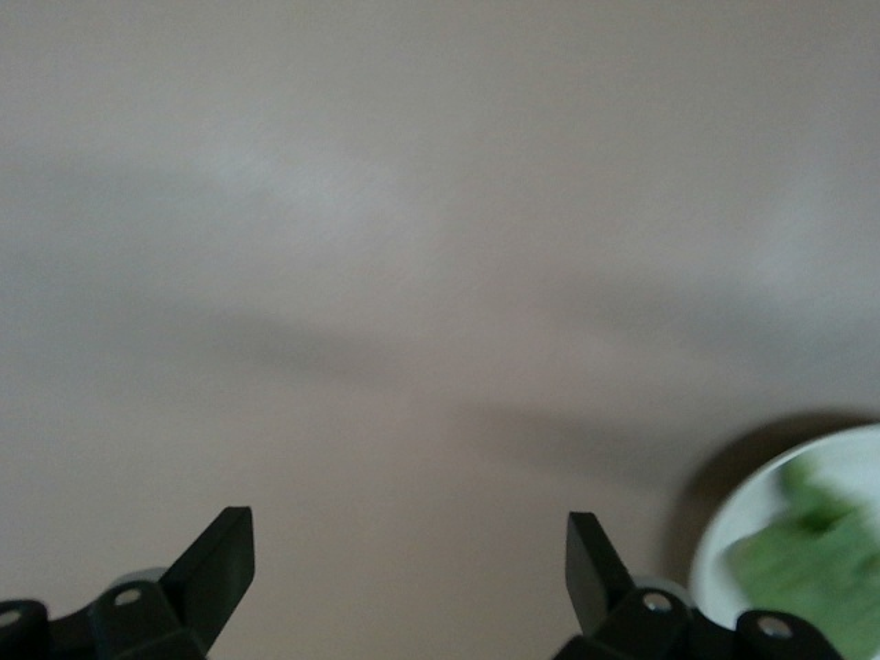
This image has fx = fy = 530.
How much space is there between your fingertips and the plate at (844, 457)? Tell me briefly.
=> I estimate 11.1in.
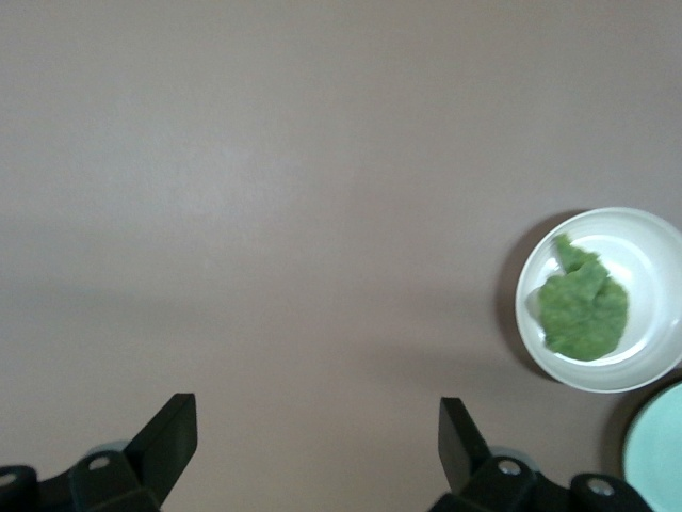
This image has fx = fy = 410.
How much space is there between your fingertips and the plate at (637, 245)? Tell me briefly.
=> I estimate 17.3in.
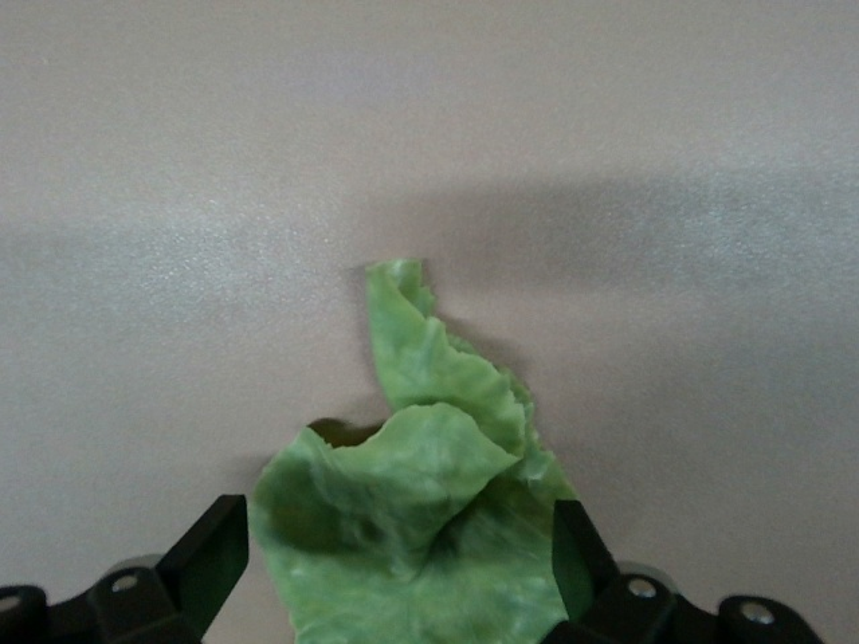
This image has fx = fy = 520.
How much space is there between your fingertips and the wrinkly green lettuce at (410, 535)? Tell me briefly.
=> I estimate 0.5in.
